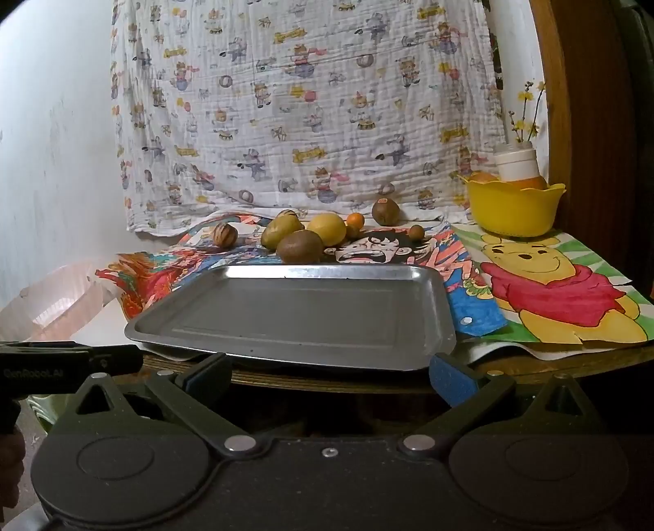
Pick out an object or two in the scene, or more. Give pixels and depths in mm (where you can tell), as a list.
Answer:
- bare metal tray [303,311]: 310 mm
- green-yellow fruit [280,230]
- yellow lemon [327,229]: 480 mm
- brown kiwi [299,246]: 419 mm
- striped ball-like fruit [224,235]: 527 mm
- yellow bowl [513,210]: 438 mm

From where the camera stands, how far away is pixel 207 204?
2.268 ft

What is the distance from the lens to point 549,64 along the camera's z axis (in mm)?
367

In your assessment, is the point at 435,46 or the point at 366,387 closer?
the point at 366,387

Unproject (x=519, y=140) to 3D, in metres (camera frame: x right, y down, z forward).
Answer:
(0.353, -0.265, 0.447)

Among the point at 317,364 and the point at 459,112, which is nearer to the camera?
the point at 317,364

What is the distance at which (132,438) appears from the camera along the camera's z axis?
4.9 centimetres

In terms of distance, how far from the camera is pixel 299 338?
0.26 meters

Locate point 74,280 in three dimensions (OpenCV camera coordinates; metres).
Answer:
(-0.970, -0.007, 0.856)

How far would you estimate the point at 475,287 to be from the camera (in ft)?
0.91

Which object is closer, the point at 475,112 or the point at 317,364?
the point at 317,364

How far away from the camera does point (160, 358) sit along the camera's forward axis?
0.830 feet

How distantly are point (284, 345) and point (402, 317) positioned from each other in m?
0.11

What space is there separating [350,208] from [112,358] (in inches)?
22.41

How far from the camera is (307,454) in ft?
0.17

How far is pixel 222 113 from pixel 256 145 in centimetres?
12.5

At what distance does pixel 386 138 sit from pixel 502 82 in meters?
0.31

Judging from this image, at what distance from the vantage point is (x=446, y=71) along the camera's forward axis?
49.1 centimetres
